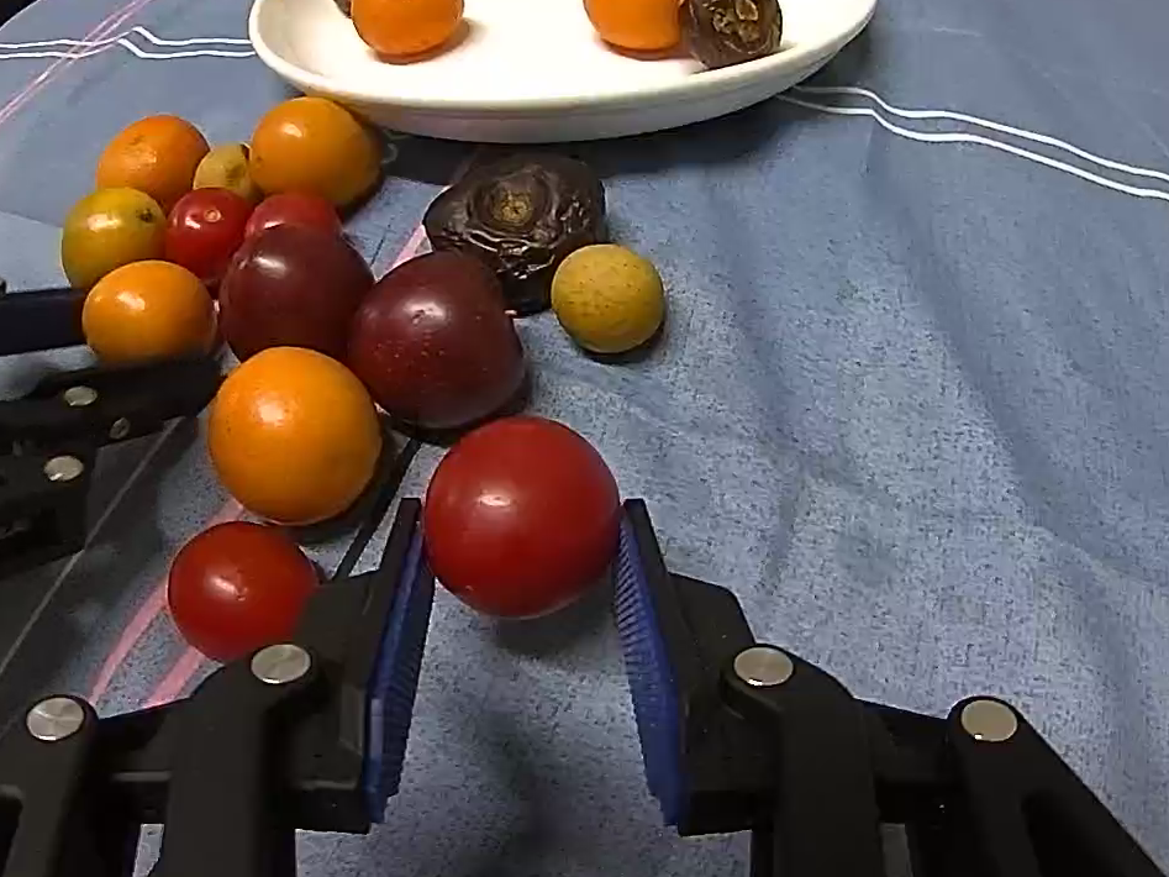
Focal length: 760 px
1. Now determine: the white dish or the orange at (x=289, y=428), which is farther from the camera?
the white dish
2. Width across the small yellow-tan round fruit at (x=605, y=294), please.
2.6 cm
